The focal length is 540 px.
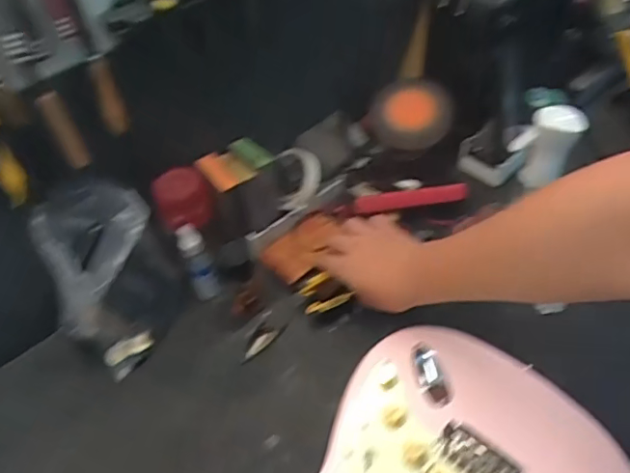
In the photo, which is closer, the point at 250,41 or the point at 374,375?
the point at 374,375

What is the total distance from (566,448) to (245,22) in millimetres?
622

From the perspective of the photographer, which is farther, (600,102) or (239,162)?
(600,102)

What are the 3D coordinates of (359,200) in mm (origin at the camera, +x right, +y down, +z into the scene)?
(64, -52, 769)

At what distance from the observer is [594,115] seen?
958 mm

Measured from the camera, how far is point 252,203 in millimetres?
722

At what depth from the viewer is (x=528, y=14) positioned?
794 millimetres

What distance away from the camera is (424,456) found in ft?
1.76

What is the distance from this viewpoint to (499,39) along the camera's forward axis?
32.18 inches

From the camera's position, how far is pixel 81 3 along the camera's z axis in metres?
0.48

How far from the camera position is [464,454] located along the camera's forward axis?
54.4 cm

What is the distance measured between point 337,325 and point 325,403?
11.0 cm

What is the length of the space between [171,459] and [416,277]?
0.35m

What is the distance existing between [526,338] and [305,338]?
26.6cm

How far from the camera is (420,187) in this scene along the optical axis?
78.7 centimetres

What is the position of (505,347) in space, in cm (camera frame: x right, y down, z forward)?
(22.4, 13.0, 63.2)

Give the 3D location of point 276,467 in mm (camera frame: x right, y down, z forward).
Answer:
(-44, 260, 603)

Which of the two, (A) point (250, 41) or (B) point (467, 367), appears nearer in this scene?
(B) point (467, 367)

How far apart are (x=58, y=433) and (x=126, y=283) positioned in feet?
0.66

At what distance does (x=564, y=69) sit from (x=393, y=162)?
1.326 feet

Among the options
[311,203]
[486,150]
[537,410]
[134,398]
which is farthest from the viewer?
[486,150]

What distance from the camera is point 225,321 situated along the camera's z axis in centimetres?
72.9

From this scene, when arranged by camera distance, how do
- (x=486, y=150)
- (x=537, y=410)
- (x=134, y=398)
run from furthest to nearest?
(x=486, y=150)
(x=134, y=398)
(x=537, y=410)
